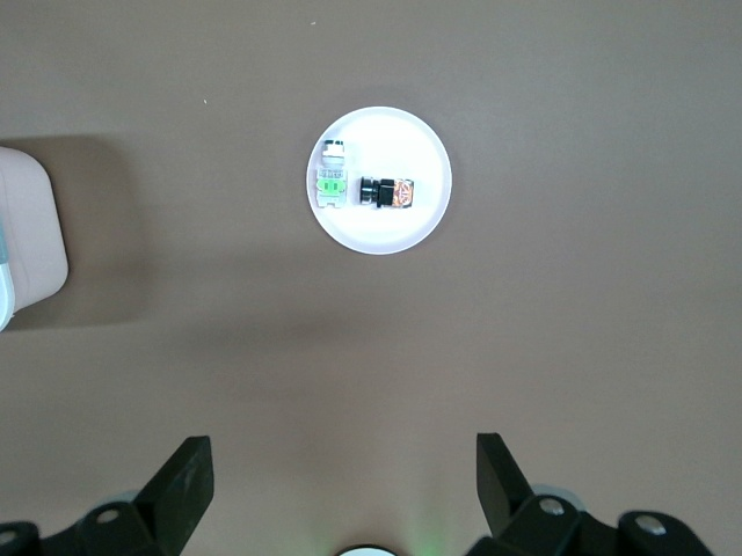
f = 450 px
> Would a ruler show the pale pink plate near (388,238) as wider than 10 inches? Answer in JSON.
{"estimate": false}
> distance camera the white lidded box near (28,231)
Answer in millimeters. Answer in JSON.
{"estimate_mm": 523}
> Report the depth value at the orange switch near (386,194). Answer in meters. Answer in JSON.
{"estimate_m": 0.564}
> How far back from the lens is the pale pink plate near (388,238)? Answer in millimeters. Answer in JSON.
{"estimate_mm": 595}
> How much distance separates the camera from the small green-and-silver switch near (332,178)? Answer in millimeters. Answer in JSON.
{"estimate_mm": 558}
